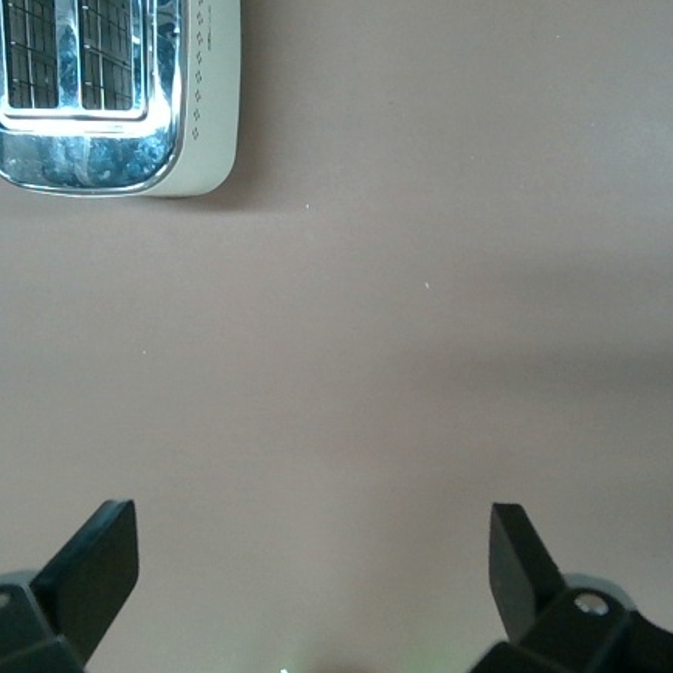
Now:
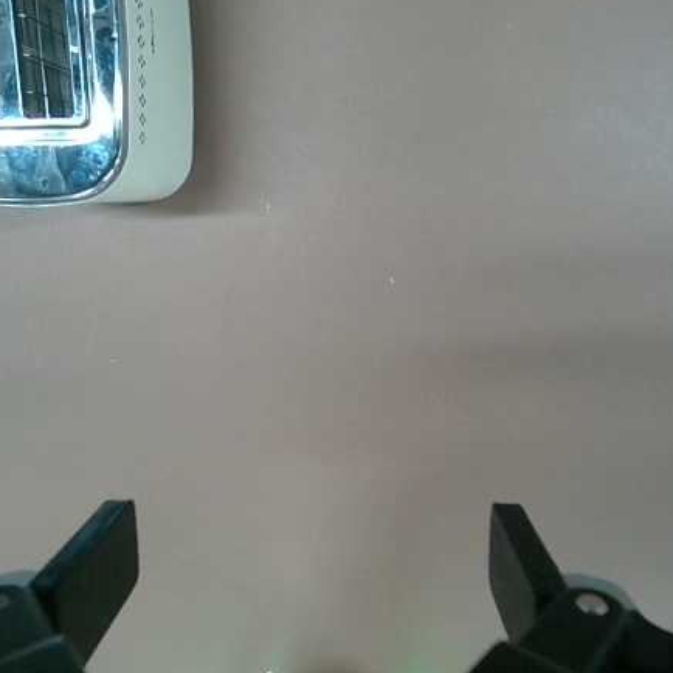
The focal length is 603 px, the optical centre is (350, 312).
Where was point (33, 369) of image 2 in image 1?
[64, 357]
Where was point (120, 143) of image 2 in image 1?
[175, 138]
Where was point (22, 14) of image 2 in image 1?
[85, 6]
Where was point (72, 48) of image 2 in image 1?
[134, 42]
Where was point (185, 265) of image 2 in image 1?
[221, 261]
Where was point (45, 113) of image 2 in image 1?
[101, 105]
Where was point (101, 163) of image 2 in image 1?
[156, 157]
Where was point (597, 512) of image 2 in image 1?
[620, 524]
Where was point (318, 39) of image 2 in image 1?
[366, 42]
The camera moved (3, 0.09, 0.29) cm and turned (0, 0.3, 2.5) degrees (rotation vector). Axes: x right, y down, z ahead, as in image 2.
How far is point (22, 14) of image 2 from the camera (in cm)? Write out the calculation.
In image 1: (85, 6)
Lens distortion: small
With the camera's turn undone = (85, 6) rotated by (0, -0.3, -2.5) degrees = (68, 17)
Shift in x = 68 - 22 = 46 px
Pixels from centre = 68 - 350 = -282 px
Depth = (focal length · move right - pixels from centre · move ahead) / shift = (603 · 3 - (-282) · 0.29) / 46 = (1809 - (-81.78)) / 46 = 1890.78 / 46 = 41.1 cm
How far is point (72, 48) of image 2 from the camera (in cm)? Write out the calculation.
In image 1: (134, 42)
Lens distortion: small
With the camera's turn undone = (134, 42) rotated by (0, -0.3, -2.5) degrees = (119, 51)
Shift in x = 119 - 72 = 47 px
Pixels from centre = 119 - 350 = -231 px
Depth = (focal length · move right - pixels from centre · move ahead) / shift = (603 · 3 - (-231) · 0.29) / 47 = (1809 - (-66.99)) / 47 = 1875.99 / 47 = 39.9 cm
